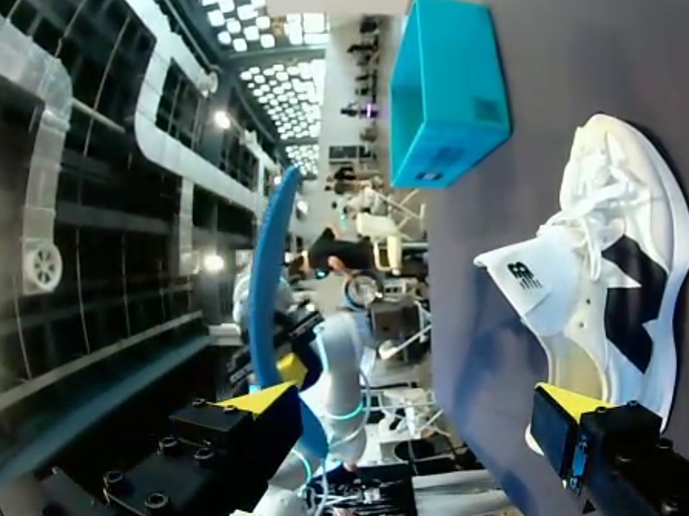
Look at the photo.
How much distance lies between the shoe near column 612, row 262 and the spot at column 356, row 128, point to point? Reply in plain English.
Estimated: 7.37 metres.
What distance separates the shoe near column 612, row 262 from the camera? Reply in plain English.
The camera is 0.16 metres from the shoe near column 612, row 262.
please estimate depth for the spot at column 207, row 428
Reply in plain English.
The spot at column 207, row 428 sits about 0.07 metres away.
From the viewpoint of this shot, is the spot at column 265, row 174 under 4 metres away? Write 1 for yes and 0 for no.
0
